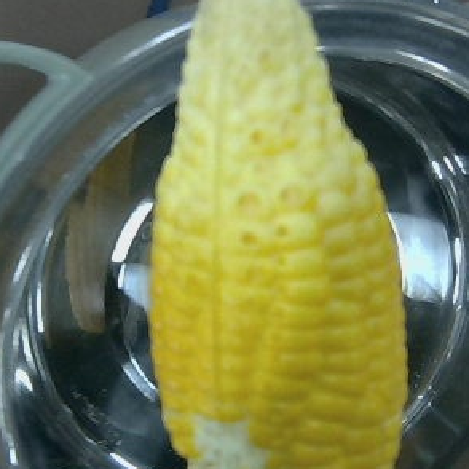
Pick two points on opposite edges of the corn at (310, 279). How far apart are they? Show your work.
True size ≈ 4.4 cm
Endpoints: (151, 288), (400, 274)
Size in pixels = √((400 - 151)² + (288 - 274)²) = 249 px
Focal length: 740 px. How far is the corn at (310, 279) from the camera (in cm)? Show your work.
Depth = focal length × true size / size in pixels = 740 × 4.4 / 249 = 13.1 cm
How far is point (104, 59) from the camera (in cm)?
20.6
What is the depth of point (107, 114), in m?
0.211
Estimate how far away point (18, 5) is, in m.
0.320
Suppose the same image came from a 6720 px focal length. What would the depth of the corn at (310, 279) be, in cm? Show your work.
Depth = focal length × true size / size in pixels = 6720 × 4.4 / 249 = 118.7 cm
